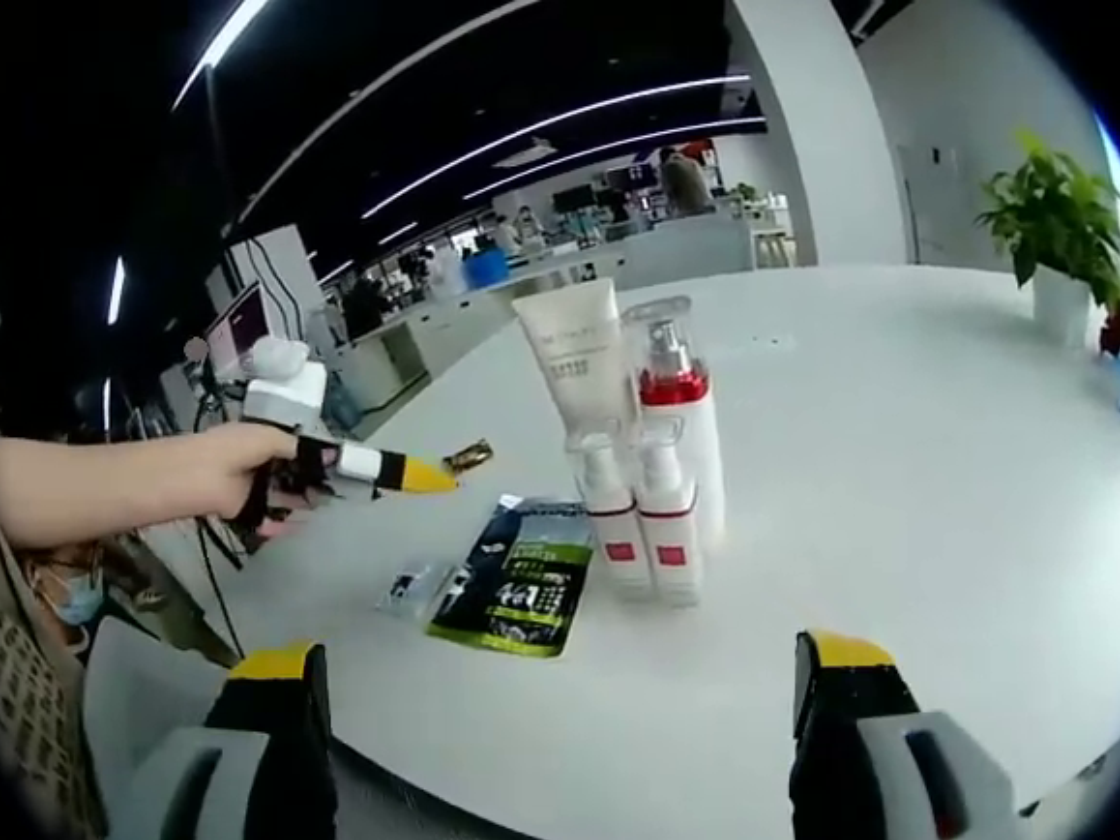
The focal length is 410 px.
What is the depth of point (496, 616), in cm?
27.4
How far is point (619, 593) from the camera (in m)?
0.254
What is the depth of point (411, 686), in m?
0.243
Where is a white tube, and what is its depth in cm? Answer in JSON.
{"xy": [569, 324], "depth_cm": 21.8}
